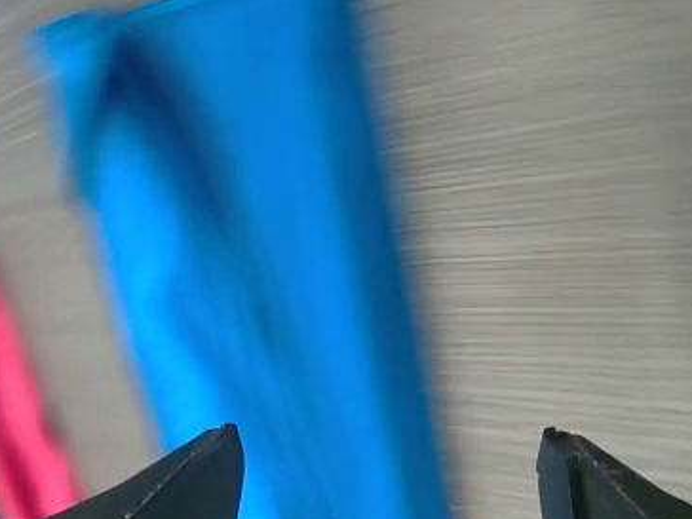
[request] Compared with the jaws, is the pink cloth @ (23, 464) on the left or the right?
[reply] Left
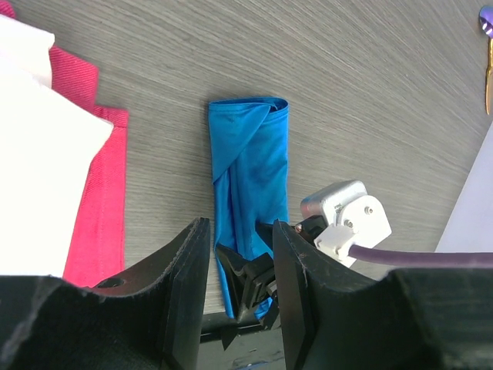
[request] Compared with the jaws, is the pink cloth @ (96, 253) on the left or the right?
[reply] Left
